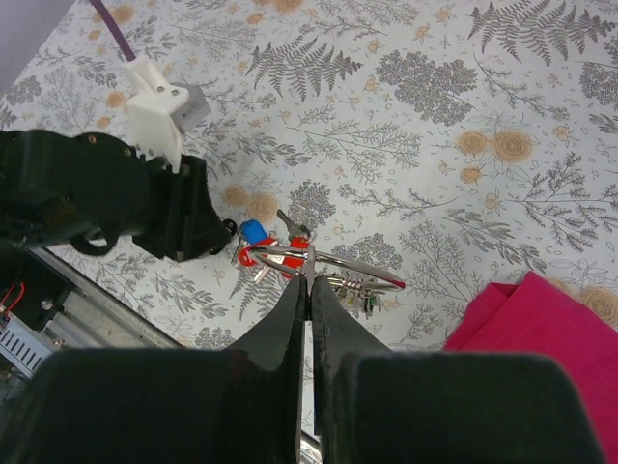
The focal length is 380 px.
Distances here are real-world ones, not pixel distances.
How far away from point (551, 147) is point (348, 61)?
0.26 metres

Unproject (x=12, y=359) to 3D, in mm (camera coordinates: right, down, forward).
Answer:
(-374, 153, 466)

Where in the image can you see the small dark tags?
[359,295]

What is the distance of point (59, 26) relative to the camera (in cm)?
62.1

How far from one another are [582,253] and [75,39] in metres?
0.77

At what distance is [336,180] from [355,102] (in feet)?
0.34

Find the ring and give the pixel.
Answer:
(362, 274)

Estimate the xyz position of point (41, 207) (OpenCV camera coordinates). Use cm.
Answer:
(-16.5, -1.8, 22.7)

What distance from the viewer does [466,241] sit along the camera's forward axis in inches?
15.40

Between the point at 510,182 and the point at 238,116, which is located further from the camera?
the point at 238,116

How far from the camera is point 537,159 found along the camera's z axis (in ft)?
1.31

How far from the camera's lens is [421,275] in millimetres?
391

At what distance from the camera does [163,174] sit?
31.2 centimetres

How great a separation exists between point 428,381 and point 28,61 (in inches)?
32.29

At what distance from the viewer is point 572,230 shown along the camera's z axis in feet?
1.22

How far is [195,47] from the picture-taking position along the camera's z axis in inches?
21.44

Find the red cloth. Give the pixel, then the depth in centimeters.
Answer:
(541, 330), 33.5 centimeters

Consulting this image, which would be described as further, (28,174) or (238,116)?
(238,116)

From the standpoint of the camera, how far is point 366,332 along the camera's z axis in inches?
3.50

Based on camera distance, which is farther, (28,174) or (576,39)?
(576,39)
